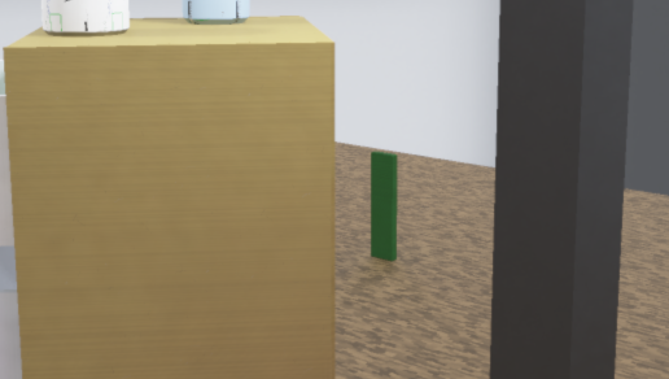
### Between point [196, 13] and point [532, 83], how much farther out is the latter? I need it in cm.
~124.8 cm

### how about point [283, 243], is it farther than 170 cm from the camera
no

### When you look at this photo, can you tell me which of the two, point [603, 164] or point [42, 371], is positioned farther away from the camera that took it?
point [603, 164]

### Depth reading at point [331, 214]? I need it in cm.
~88.8 cm

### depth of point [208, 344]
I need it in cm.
~90.1 cm

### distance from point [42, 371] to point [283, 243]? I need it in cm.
~22.2 cm

